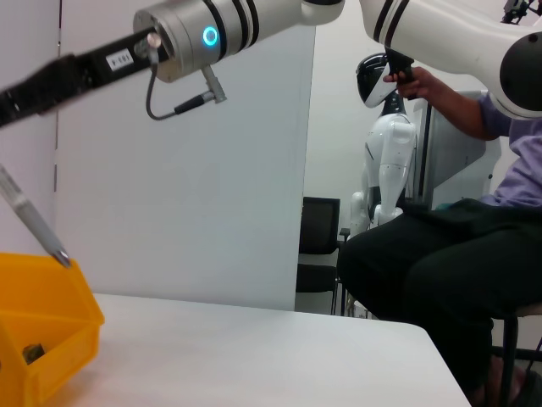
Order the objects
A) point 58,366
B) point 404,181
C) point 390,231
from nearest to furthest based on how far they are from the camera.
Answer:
point 58,366, point 390,231, point 404,181

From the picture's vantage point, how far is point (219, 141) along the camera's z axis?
0.808m

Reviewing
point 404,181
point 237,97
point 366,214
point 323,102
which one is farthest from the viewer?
point 323,102

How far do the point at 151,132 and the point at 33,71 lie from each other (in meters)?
0.186

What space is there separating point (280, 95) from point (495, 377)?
0.911m

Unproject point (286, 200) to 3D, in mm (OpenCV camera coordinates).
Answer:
(34, -8, 806)

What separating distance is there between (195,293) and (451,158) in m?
1.404

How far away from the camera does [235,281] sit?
0.824 meters

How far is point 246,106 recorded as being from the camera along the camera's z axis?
2.624ft

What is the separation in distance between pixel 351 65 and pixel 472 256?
1902 millimetres

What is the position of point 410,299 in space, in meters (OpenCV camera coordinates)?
(0.291, 0.189, 1.039)

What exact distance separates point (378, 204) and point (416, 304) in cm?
93.7

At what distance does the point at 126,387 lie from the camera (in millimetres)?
520

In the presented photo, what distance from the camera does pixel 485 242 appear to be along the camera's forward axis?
102.8 cm

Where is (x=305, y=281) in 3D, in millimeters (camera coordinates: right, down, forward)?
(203, 382, 2607)

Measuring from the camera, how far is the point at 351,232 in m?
2.440

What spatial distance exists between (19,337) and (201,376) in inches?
7.49

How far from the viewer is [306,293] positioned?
273.6 centimetres

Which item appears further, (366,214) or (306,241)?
(306,241)

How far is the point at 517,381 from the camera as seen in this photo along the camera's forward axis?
1.294m

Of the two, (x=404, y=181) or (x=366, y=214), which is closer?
(x=404, y=181)

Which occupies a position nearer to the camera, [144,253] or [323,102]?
[144,253]

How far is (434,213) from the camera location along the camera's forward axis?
126.9 cm
